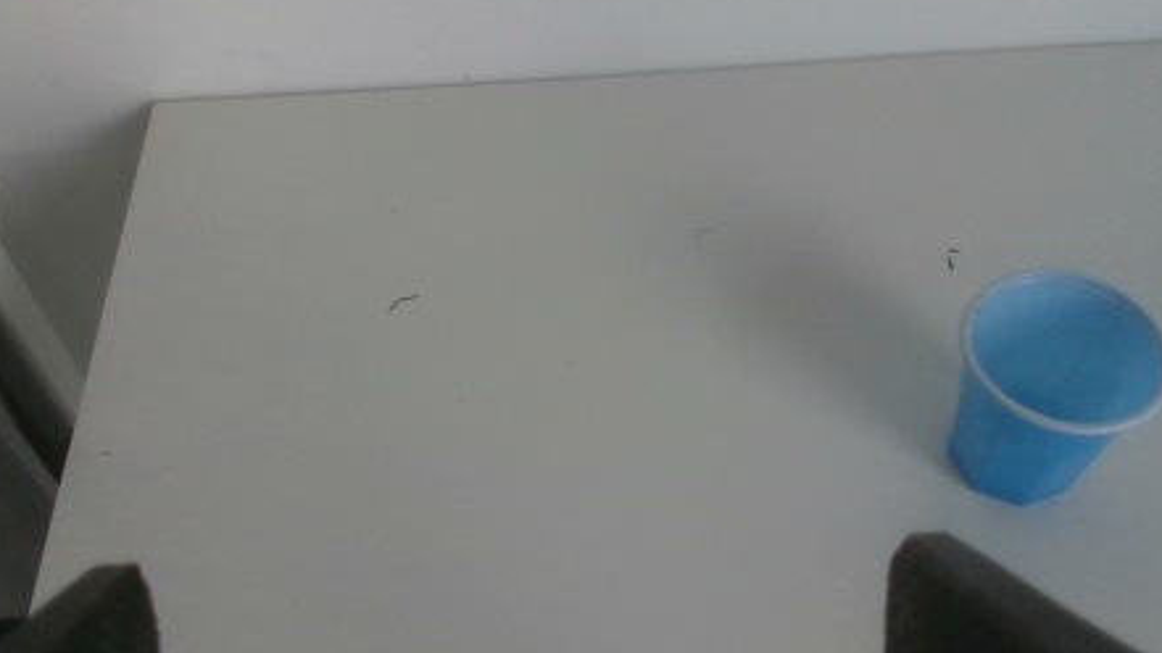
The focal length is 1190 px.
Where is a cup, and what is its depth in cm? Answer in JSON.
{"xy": [1065, 351], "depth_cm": 46.3}
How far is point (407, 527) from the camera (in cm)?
48.9
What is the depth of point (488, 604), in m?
0.47
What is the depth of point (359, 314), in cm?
55.9
